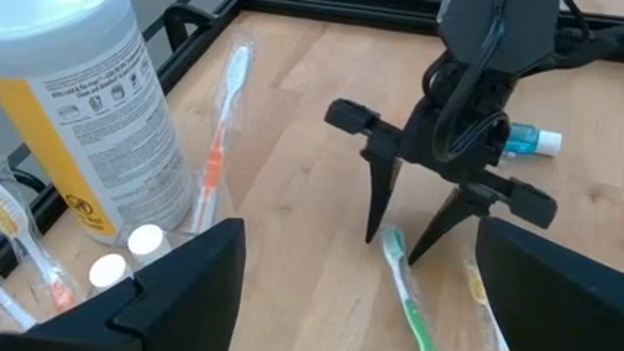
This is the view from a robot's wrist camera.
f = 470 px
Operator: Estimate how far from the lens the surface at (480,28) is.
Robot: 261 millimeters
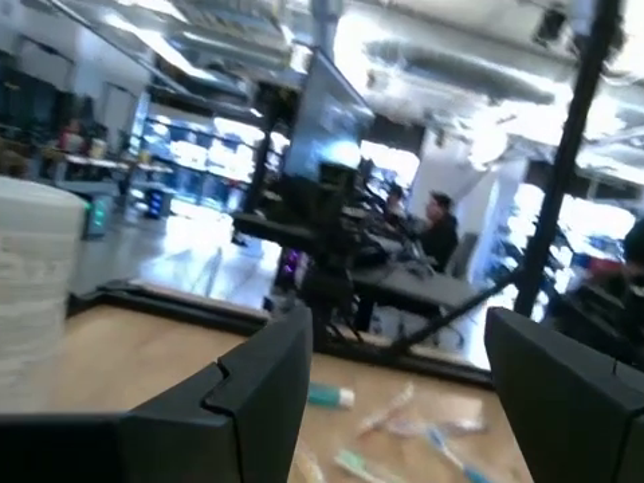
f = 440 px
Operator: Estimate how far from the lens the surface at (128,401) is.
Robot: 488 millimeters
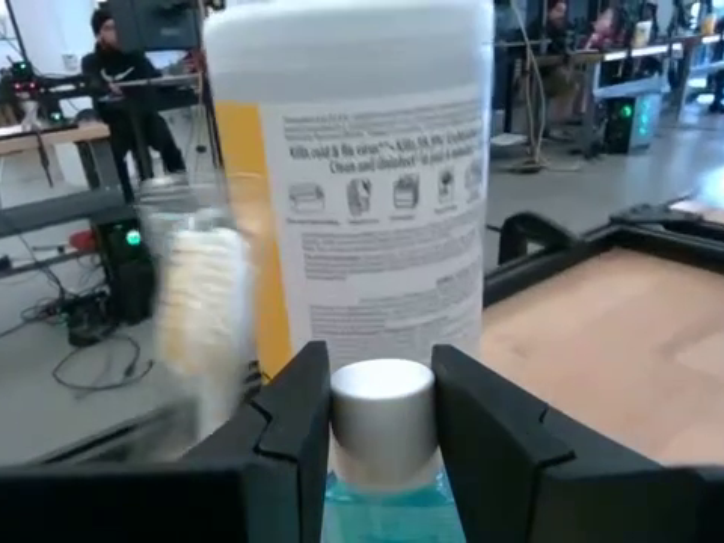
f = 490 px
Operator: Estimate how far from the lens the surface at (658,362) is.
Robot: 320 millimeters
